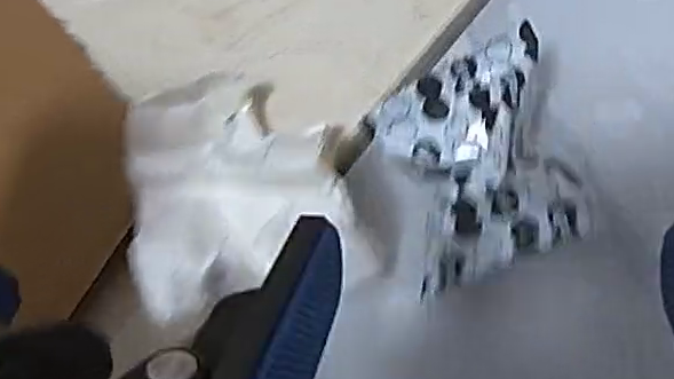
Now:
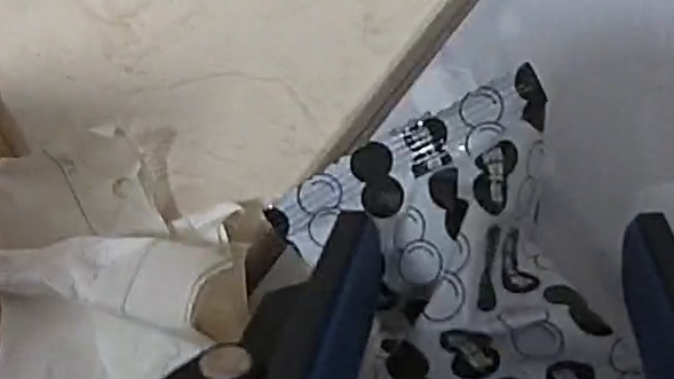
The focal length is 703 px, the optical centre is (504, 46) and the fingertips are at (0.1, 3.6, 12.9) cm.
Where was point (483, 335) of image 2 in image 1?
[510, 188]
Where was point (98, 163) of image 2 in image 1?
[219, 100]
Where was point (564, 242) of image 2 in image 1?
[555, 135]
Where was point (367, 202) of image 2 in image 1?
[426, 112]
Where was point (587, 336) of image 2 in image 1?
[572, 187]
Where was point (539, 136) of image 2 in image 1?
[535, 66]
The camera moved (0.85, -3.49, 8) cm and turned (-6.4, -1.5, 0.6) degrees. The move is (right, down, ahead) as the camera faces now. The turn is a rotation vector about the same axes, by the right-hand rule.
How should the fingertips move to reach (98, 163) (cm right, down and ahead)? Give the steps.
Match in image 1: (219, 100)
Lens distortion: too large to triangulate
Depth by eye ≈ 16.5 cm
Right of the camera ≈ -10.9 cm
Down from the camera ≈ 3.2 cm
From the fingertips = (right, down, depth) - fingertips = (-10.9, 3.2, 16.5) - (0.1, 3.6, 12.9) = (-11.0, -0.4, 3.6) cm
If I closed now, would that point be between the fingertips? no
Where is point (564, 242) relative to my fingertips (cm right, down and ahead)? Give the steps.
Match in image 1: (555, 135)
Lens distortion: small
Corrected for the turn = (555, 135) rotated by (6.4, 1.5, -0.6) degrees = (574, 55)
Shift in y = 55 - 242 = -187 px
Pixels from centre = 55 - 46 = 9 px
Depth = (focal length × move down - pixels from centre × move ahead) / shift = (703 × (-3.49) - 9 × 8) / (-187) = (-2453.47 - 72) / (-187) = -2525.47 / (-187) = 13.5 cm
Right of the camera = (x - centre x) × depth / focal length = (564 - 504) × 13.5 / 703 = 1.2 cm
Down from the camera = (y - centre y) × depth / focal length = (242 - 46) × 13.5 / 703 = 3.8 cm
From the fingertips = (right, down, depth) - fingertips = (1.2, 3.8, 13.5) - (0.1, 3.6, 12.9) = (1.1, 0.2, 0.6) cm
If I closed now, would that point be between the fingertips? yes
